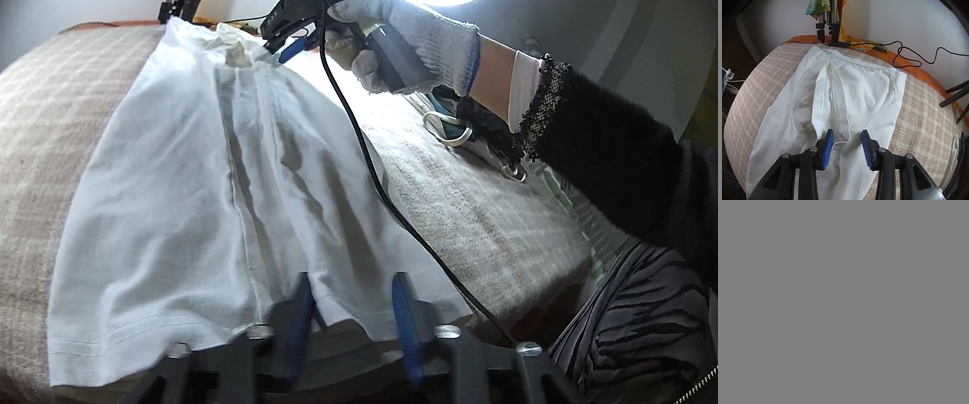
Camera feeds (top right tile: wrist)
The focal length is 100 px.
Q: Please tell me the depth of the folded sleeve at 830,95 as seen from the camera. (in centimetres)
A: 13.6 cm
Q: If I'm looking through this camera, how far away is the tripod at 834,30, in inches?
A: 8.5 in
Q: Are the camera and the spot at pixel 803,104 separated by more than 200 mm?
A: no
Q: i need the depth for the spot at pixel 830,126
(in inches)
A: 5.0 in
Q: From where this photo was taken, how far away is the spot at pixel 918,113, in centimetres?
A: 15.7 cm
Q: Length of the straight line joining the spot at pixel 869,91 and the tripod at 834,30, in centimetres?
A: 22.5 cm
